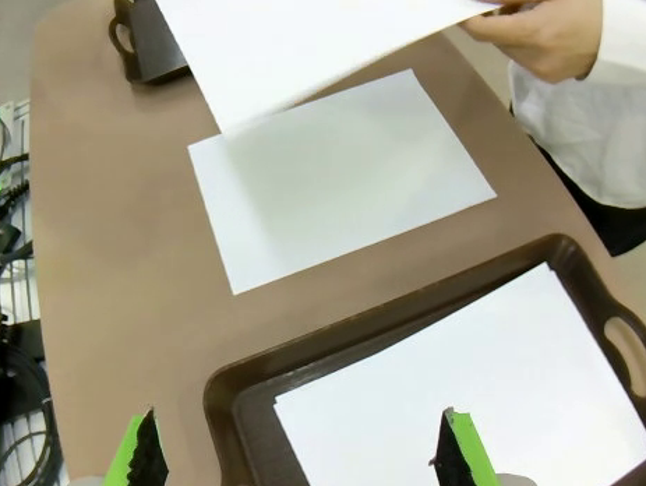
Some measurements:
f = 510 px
Input: depth of pixel <638, 444>
Give it in inches. Number only.
Output: 15.0
Input: Looking at this photo, what's the depth of pixel <249, 341> (inches)? Number only.
Output: 18.4
Input: Which sits further from the lens, pixel <321, 99> or pixel <350, 43>?
Output: pixel <321, 99>
Input: Pixel <223, 104> vs pixel <345, 284>, which is nearer the lens?
Output: pixel <223, 104>
